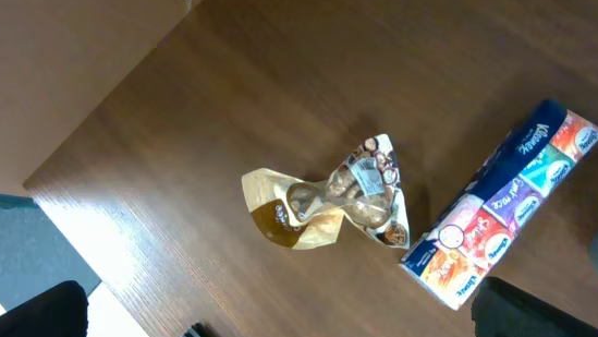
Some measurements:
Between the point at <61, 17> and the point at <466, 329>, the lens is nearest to the point at <466, 329>.
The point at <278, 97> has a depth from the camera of 21.0 inches.
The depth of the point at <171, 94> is 22.0 inches.
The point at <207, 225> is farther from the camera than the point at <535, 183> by 4.0 inches.
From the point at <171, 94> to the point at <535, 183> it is 20.2 inches.
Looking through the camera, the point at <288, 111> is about 20.7 inches away.
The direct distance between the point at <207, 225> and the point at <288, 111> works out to 7.9 inches.
